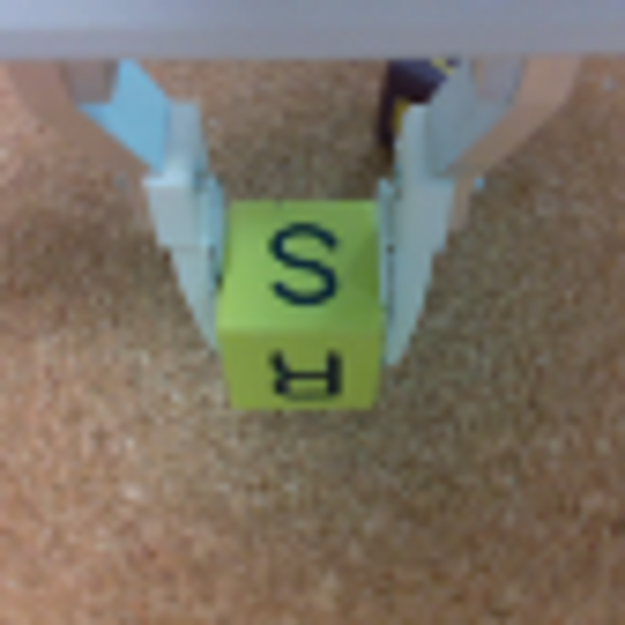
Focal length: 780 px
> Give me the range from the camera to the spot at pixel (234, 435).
About 21.4 cm.
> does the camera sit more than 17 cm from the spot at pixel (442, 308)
Yes.
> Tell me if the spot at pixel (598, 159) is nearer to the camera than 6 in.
No.
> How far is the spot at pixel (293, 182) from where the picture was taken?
About 26.8 cm.
